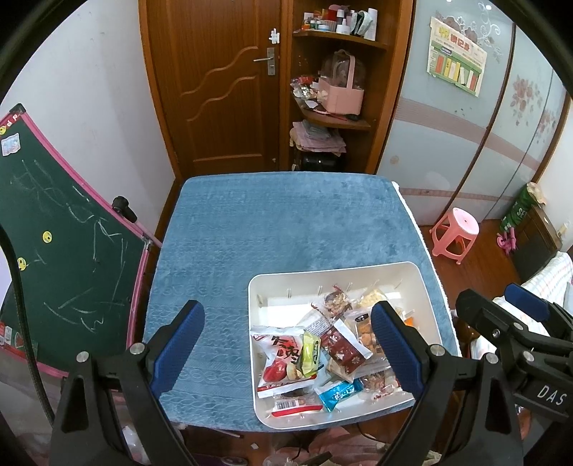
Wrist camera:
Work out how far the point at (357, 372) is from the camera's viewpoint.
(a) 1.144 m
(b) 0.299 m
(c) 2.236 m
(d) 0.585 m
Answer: (b)
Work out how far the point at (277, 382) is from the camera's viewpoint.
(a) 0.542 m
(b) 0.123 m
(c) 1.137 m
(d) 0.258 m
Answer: (d)
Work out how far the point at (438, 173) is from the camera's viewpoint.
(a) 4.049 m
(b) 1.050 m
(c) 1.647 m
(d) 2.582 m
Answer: (b)
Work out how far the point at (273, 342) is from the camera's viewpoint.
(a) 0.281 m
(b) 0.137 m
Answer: (a)
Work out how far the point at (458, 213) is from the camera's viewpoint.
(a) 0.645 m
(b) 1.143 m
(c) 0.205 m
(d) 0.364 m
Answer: (b)
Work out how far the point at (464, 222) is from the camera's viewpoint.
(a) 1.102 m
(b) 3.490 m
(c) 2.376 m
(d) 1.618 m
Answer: (a)
